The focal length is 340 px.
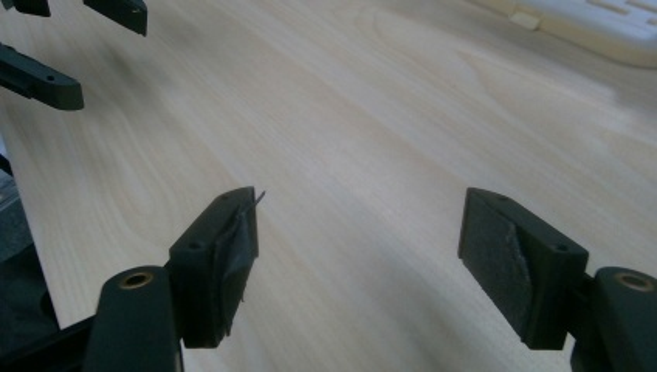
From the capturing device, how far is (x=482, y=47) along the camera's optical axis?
0.661 feet

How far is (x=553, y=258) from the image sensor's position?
0.07 meters

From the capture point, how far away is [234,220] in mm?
81

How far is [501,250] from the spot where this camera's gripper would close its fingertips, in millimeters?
46

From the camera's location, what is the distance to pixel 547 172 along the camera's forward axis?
0.15 meters

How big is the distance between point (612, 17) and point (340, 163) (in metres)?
0.16

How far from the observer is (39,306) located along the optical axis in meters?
0.24

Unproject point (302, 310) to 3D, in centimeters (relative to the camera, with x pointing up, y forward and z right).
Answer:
(-5.4, 14.5, -1.1)

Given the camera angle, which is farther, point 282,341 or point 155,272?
point 282,341

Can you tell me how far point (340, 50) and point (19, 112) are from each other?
0.25m

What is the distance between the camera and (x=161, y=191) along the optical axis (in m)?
0.19

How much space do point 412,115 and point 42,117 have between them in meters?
0.26

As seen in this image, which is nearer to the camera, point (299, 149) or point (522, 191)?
point (522, 191)

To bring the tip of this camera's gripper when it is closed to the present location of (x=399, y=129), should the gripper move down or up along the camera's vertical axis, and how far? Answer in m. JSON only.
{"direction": "up", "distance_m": 0.037}

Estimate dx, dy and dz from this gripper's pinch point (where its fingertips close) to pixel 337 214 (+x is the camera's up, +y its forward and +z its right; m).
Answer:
(-0.007, 0.052, -0.004)

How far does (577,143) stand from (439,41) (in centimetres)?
10.0

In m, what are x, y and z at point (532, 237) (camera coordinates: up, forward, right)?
(-0.011, 0.071, 0.043)

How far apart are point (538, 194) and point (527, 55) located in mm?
91

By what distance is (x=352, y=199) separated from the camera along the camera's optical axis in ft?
0.55

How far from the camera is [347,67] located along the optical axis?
21.4 cm

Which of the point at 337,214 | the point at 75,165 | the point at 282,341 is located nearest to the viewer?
the point at 282,341

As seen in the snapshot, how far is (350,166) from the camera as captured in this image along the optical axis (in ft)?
0.58

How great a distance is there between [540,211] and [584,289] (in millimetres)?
92

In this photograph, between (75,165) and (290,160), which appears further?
(75,165)

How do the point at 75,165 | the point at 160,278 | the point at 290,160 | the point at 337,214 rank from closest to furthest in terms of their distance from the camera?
the point at 160,278
the point at 337,214
the point at 290,160
the point at 75,165

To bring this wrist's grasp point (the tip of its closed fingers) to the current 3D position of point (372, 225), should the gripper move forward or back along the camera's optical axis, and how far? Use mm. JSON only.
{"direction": "forward", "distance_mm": 46}

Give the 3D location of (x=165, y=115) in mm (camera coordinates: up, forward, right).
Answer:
(47, 224, -108)
